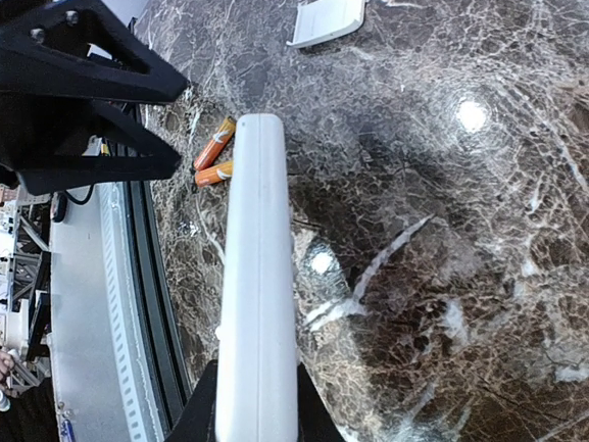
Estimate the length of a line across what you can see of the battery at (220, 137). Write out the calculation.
True span ~ 4.3 cm
Endpoints: (197, 170), (234, 119)
Apparent span = sqrt((234 - 197)**2 + (170 - 119)**2) = 63 px
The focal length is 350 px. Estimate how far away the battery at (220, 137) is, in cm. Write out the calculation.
Distance = focal length * true span / apparent span = 350 * 4.3 / 63 = 23.9 cm
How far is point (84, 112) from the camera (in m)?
0.166
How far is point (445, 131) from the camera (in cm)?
11.7
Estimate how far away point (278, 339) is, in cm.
6.8
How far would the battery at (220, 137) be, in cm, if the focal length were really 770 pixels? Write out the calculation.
Distance = focal length * true span / apparent span = 770 * 4.3 / 63 = 52.6 cm
